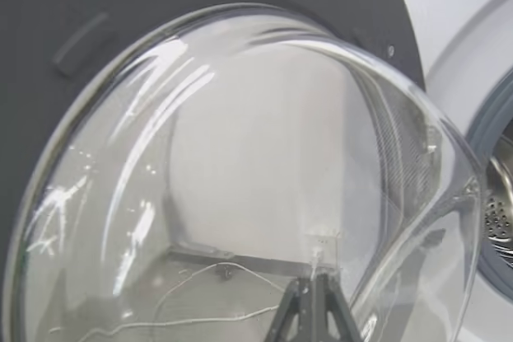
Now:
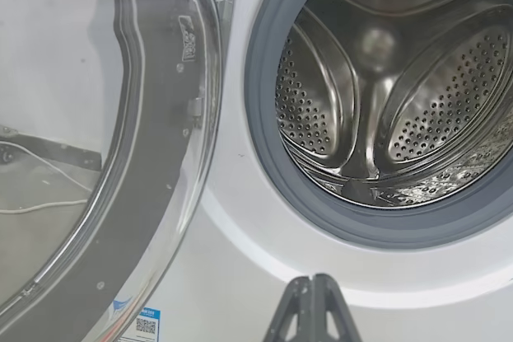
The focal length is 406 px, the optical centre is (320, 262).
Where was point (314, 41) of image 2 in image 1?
hidden
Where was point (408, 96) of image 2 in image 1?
out of view
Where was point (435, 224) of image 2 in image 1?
out of view
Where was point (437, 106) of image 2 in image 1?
out of view
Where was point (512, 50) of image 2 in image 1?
out of view
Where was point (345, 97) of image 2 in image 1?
out of view
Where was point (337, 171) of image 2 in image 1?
out of view
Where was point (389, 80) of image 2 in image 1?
out of view
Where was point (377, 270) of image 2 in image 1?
out of view
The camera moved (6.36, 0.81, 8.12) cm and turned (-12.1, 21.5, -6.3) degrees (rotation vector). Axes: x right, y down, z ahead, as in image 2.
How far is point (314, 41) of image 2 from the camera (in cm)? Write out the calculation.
Same point in image 1: hidden, so can't triangulate
Depth ≈ 69.7 cm
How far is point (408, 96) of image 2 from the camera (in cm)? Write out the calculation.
Same point in image 1: out of view, so can't triangulate
Depth ≈ 74.9 cm
